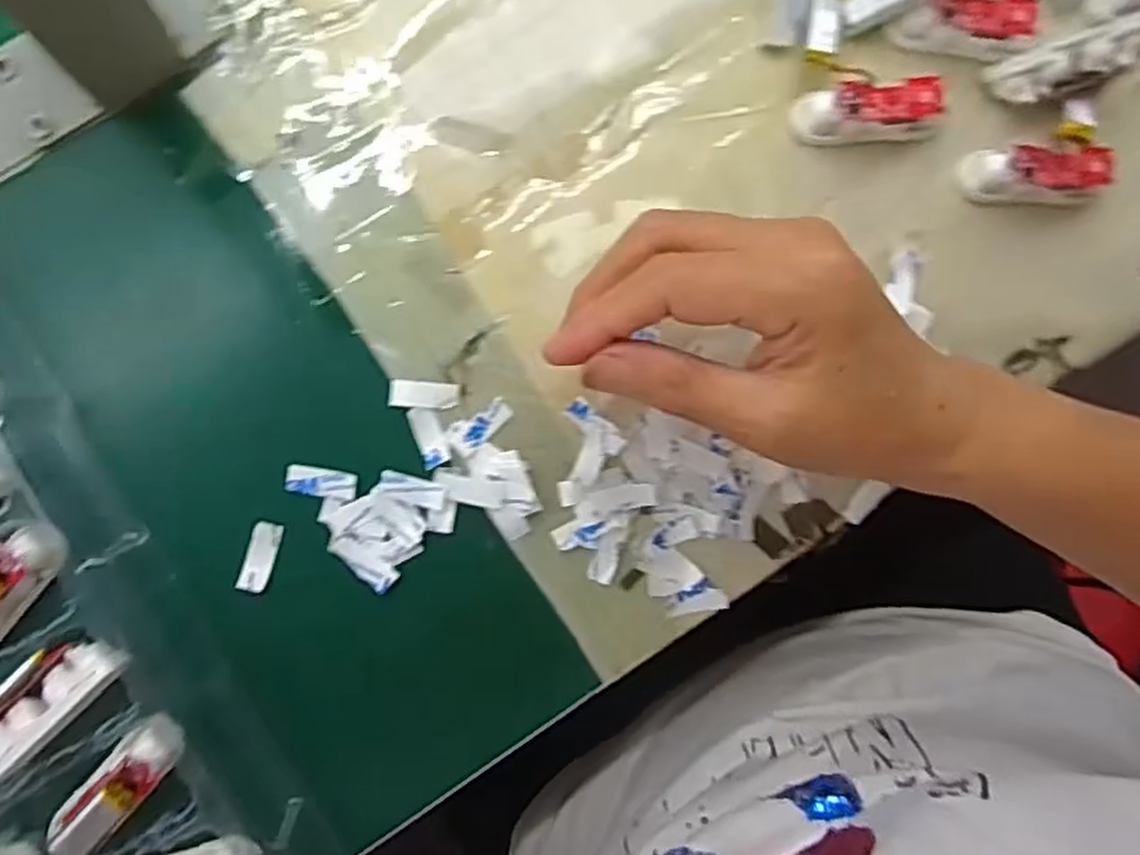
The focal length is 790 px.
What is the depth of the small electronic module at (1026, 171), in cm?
33.2
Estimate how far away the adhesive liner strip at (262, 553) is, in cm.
31.6
